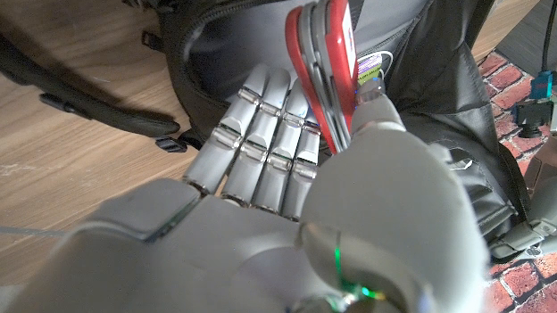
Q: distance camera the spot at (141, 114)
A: ~26.9 centimeters
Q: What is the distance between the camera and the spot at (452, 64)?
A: ~26.1 centimeters
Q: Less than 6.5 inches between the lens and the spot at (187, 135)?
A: no
